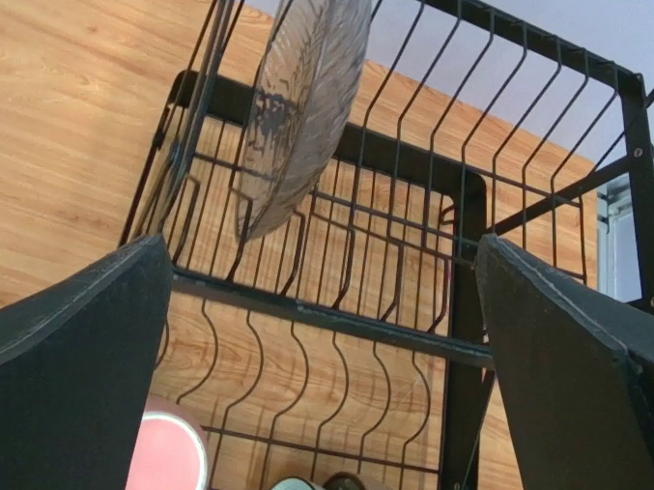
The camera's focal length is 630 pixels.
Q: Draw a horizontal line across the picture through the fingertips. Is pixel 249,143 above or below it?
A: Above
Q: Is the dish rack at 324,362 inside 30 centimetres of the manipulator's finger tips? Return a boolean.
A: False
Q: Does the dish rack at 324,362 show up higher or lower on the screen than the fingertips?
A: Lower
